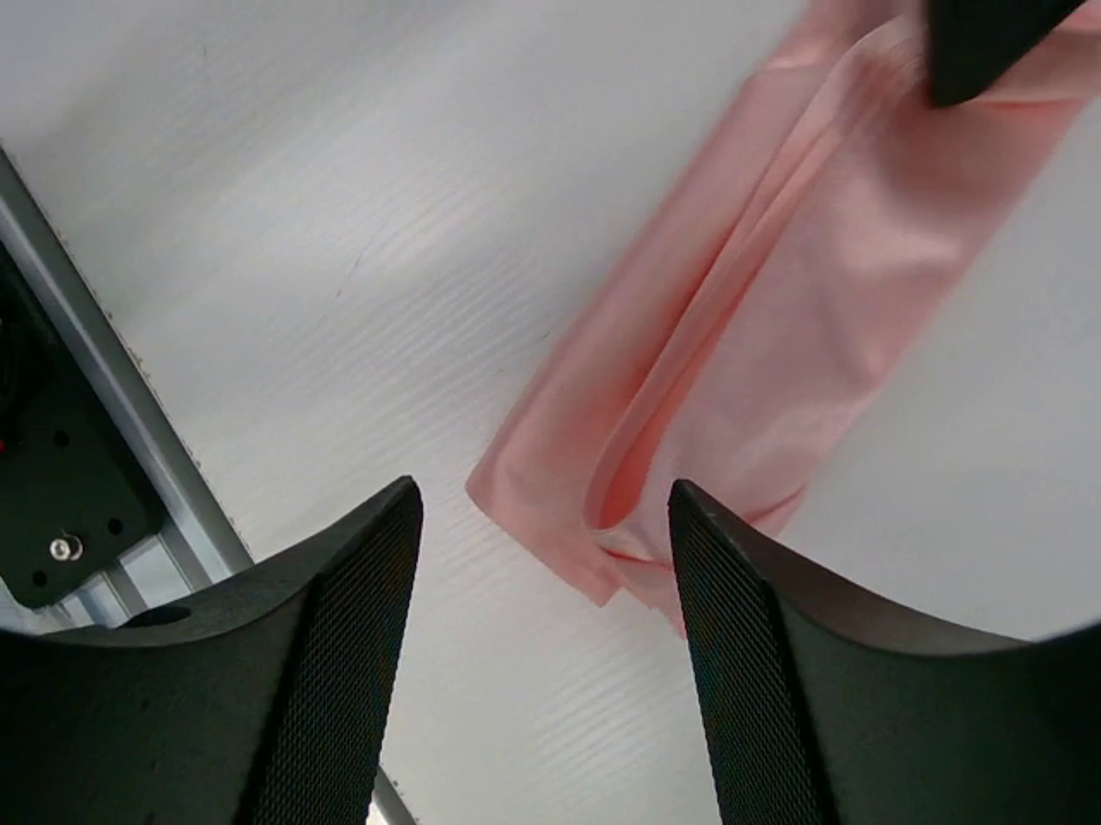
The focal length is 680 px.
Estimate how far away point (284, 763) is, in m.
0.075
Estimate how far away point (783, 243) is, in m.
0.221
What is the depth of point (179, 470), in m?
0.262
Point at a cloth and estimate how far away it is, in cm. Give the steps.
Location: (838, 201)
Endpoints: (680, 182), (908, 347)
Size in pixels = sqrt((908 - 680)**2 + (347 - 182)**2) = 281 px
Actual size ~ 9.4 cm
Distance from the camera = focal length * actual size / size in pixels = 680 * 9.4 / 281 = 22.7 cm
